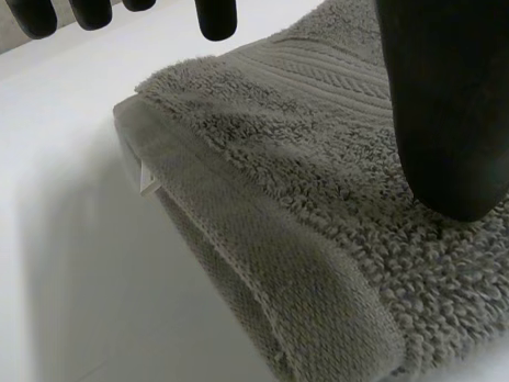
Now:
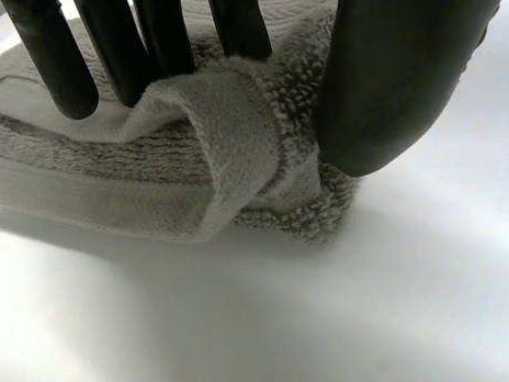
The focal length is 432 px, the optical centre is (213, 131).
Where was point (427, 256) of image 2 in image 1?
out of view
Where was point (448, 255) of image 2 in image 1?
out of view
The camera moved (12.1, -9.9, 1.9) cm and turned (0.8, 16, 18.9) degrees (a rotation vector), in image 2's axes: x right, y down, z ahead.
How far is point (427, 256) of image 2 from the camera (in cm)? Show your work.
In image 1: out of view, so can't triangulate
Depth by eye ≈ 19.7 cm
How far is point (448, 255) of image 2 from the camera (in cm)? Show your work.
In image 1: out of view, so can't triangulate
Depth by eye ≈ 19.8 cm
